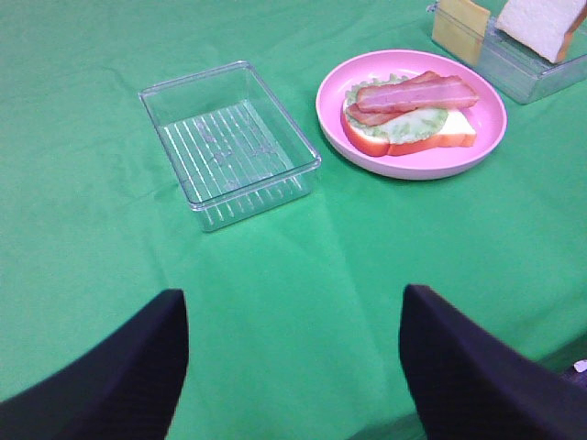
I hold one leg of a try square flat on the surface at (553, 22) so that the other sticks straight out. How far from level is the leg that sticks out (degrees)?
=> 11
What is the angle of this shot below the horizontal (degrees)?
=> 53
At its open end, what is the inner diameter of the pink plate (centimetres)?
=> 19.8
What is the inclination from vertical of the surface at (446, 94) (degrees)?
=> 82
